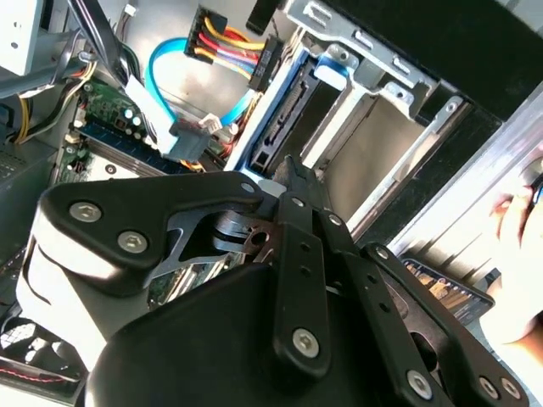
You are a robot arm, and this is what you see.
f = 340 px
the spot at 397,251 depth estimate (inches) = 16.3
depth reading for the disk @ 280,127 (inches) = 7.4
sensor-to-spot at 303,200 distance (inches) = 4.9
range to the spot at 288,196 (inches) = 4.8
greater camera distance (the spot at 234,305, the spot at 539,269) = spot at 539,269
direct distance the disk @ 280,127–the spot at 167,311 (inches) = 5.5
